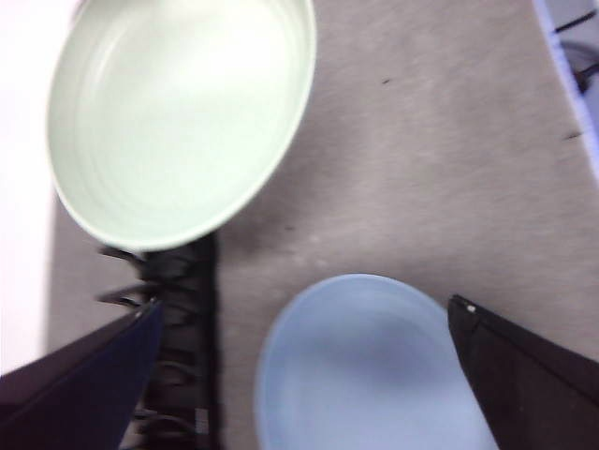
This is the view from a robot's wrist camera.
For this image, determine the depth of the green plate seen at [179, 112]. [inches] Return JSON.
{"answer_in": 12.2}
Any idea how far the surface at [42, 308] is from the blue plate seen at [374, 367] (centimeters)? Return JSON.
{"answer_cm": 61.3}
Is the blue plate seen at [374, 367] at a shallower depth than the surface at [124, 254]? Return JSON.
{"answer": true}
